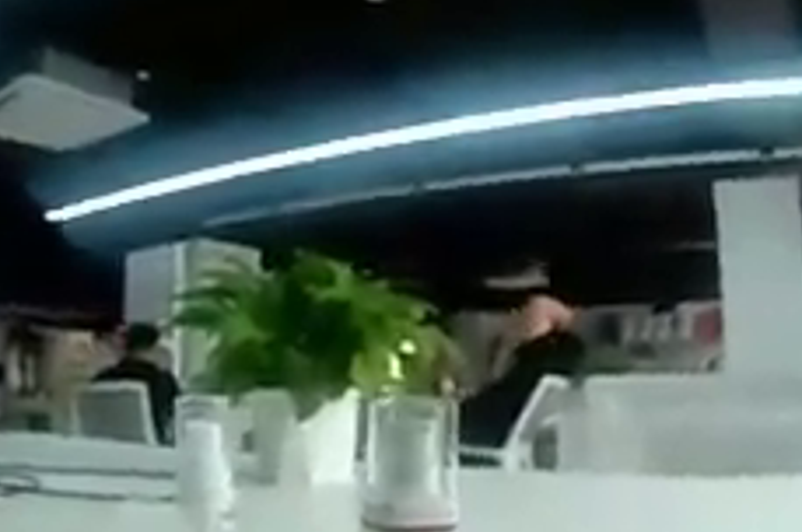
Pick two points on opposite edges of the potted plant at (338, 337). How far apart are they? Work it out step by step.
Physical size ≈ 25.1 cm
Edge pixels: (244, 402), (403, 294)
Size in pixels = √((403 - 244)² + (402 - 294)²) = 192 px
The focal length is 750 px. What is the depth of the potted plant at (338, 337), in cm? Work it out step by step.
Distance = focal length × physical size / size in pixels = 750 × 25.1 / 192 = 98.0 cm
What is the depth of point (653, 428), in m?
1.23
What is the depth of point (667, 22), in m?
3.05
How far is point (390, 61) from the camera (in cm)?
354.3
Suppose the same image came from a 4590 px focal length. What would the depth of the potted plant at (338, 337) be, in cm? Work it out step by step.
Distance = focal length × physical size / size in pixels = 4590 × 25.1 / 192 = 600.0 cm
